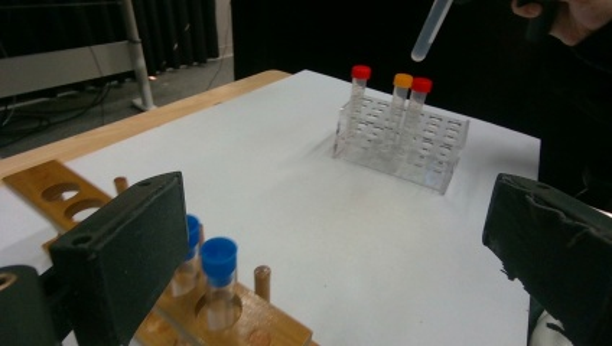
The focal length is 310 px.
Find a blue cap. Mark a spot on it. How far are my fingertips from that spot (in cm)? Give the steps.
Where the fingertips would meet: pixel (332, 194), depth ≈ 11.4 cm
Blue cap: pixel (220, 248), depth ≈ 14.2 cm
Ahead = object depth − fingertip depth = 14.2 − 11.4 = 2.8 cm
Right of the fingertips ≈ -4.9 cm
Down from the fingertips ≈ 2.7 cm
Total distance = √(ahead² + right² + down²) = √(2.8² + (-4.9)² + 2.7²) = 6.3 cm
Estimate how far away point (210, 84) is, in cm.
225.2
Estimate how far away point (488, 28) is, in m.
0.878
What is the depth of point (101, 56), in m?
1.554
